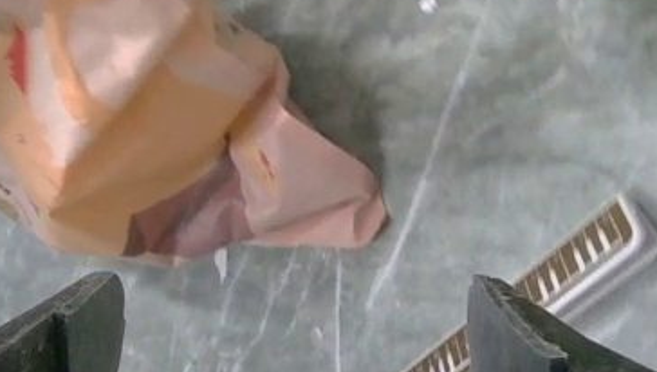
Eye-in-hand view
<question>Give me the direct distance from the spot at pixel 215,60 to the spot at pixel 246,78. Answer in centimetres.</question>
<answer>1.7</answer>
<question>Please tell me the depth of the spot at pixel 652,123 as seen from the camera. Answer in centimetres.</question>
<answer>23.6</answer>
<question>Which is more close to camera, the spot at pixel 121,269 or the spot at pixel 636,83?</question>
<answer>spot at pixel 636,83</answer>
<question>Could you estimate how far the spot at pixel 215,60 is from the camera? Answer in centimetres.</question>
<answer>28.8</answer>
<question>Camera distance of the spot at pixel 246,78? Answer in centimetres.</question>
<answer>30.1</answer>
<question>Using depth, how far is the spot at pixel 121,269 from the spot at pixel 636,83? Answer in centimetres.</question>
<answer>31.2</answer>
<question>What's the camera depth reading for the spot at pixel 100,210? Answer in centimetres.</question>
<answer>31.3</answer>
